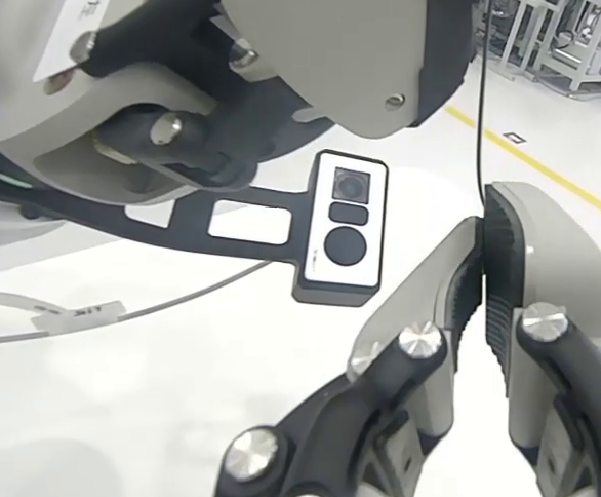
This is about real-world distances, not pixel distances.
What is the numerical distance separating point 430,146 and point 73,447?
7.003 ft

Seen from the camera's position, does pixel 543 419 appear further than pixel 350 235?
No

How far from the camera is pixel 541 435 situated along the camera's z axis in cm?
8.0

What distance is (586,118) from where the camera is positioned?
2.974 meters

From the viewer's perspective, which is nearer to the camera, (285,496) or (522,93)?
(285,496)

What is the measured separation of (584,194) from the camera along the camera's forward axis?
205.6cm

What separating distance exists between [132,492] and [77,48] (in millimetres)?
279

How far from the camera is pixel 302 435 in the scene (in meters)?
0.081

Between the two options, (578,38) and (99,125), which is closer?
(99,125)

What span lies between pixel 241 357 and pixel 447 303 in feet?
1.069

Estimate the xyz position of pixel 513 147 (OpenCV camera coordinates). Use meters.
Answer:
(1.180, -0.576, 2.378)

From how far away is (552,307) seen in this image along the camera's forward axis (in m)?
0.079

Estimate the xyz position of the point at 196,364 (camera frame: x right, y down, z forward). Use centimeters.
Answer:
(-6.7, 8.4, 40.0)

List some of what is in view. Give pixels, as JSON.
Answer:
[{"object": "zip tie", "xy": [481, 98]}]

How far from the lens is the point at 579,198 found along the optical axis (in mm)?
2023

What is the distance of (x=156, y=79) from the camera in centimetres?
12.1

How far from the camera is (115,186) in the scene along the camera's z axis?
15.5 centimetres

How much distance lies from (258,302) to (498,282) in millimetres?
357
